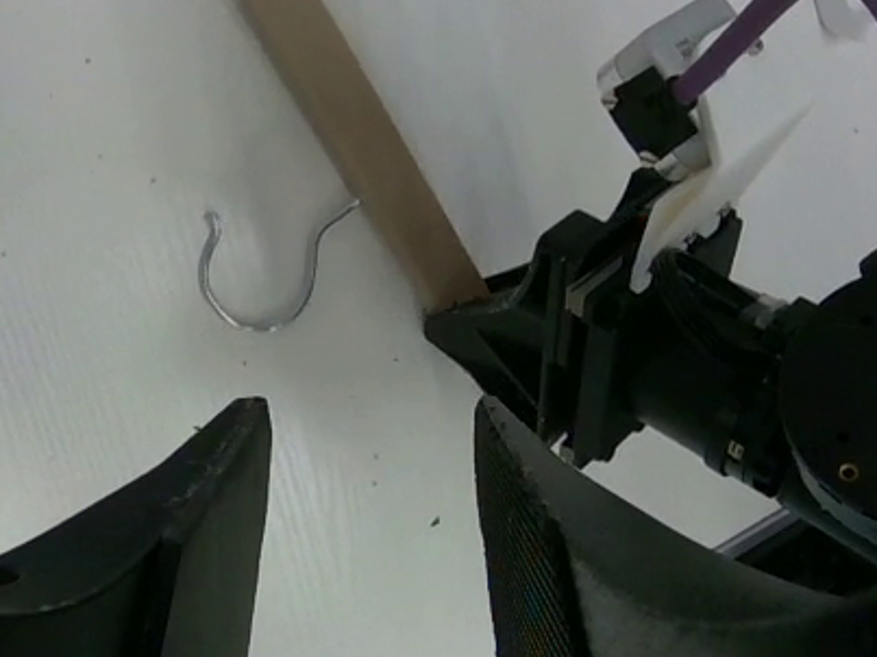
Straight-line distance, gripper fingertips to the silver hook at pixel <210, 216>? 7.8 inches
